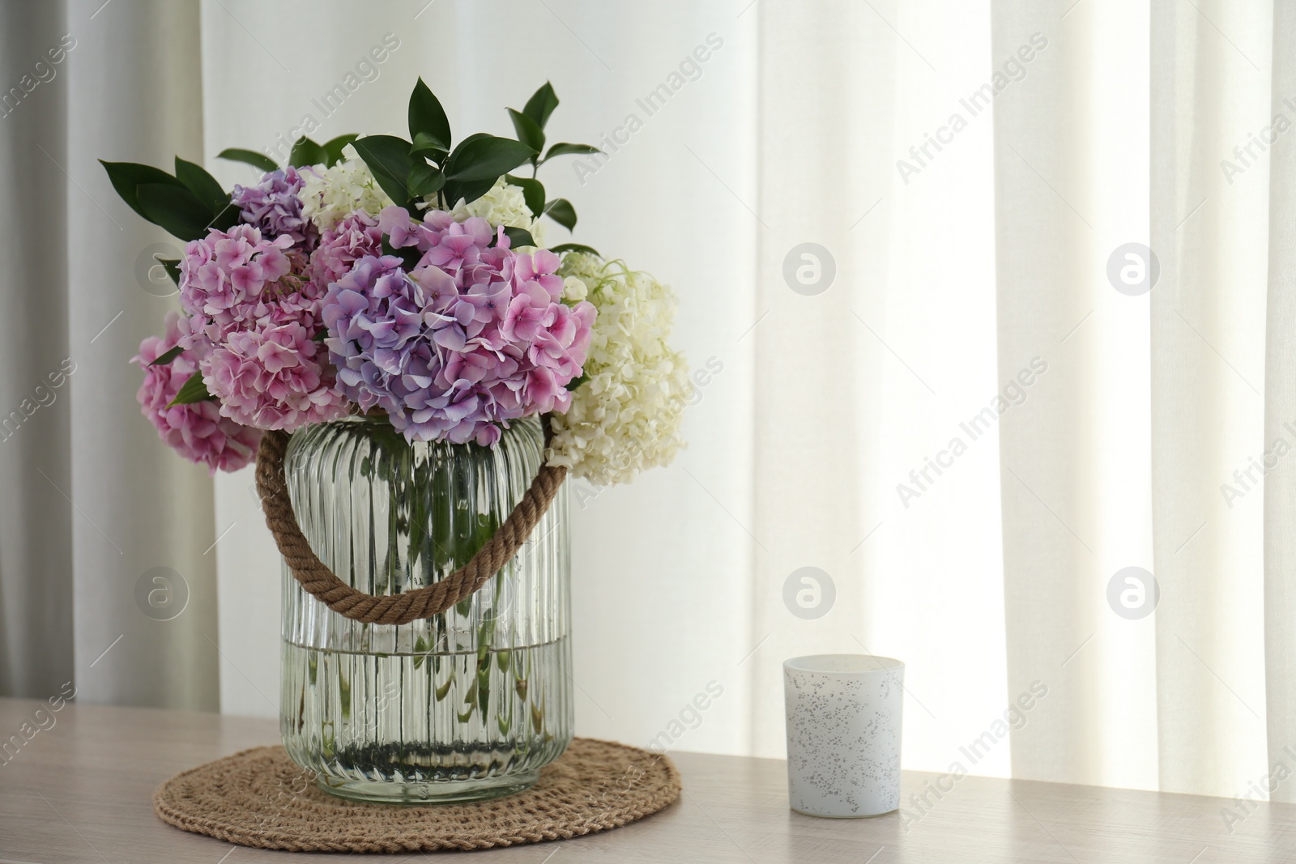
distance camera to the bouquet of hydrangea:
102.8 cm
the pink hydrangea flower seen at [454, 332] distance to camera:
102.0 cm
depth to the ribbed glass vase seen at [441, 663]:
108.9 cm
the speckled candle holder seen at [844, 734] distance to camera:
110.0 cm
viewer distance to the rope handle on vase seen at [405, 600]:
105.2 cm
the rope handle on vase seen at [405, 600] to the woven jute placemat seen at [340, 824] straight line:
14.6 cm
